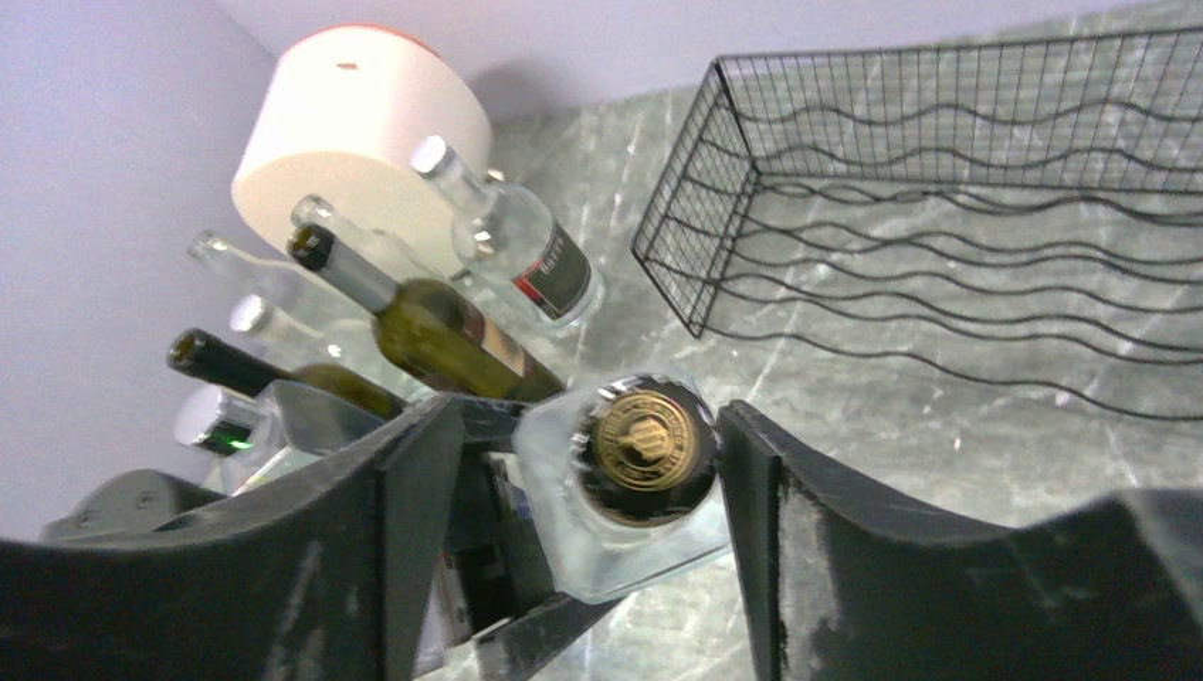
Q: How far does the wine bottle near column 440, row 339 lie from the point of view of this shot?
a: 45.4 cm b: 95.5 cm
A: a
Q: Tell me the distance from the viewpoint to the dark bottle near column 644, row 440.
a: 7.4 cm b: 14.8 cm
A: b
Q: check: width of the dark bottle near column 644, row 440 < 1.6 cm?
a: Yes b: No
A: b
